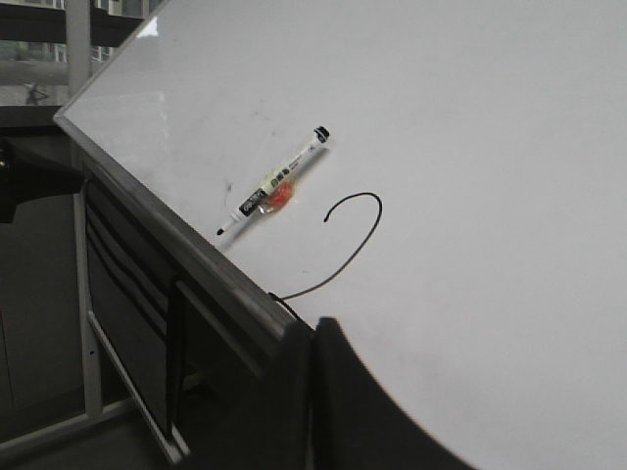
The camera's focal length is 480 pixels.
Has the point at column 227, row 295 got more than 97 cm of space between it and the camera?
no
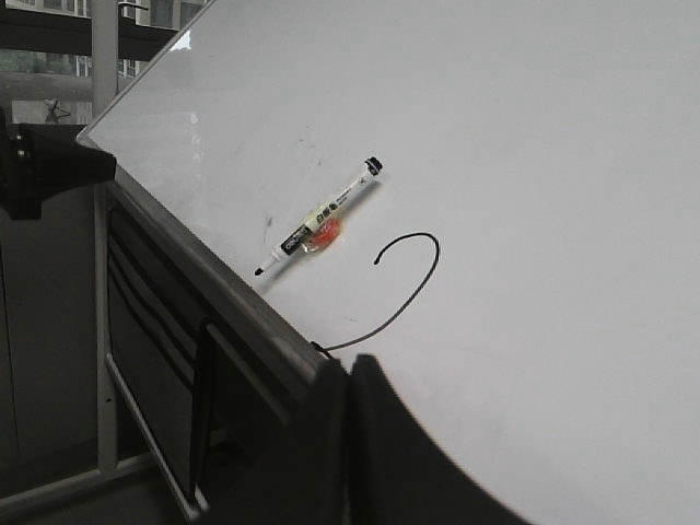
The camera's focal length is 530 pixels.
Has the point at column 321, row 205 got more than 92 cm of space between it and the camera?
no
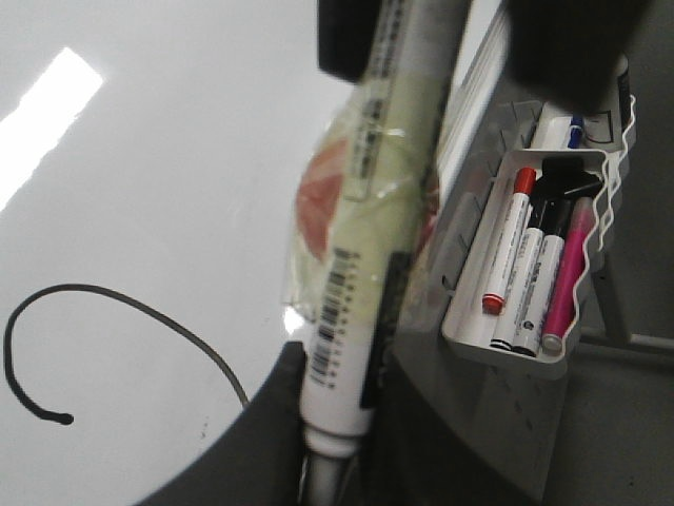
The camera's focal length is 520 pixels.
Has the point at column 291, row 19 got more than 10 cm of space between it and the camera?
yes
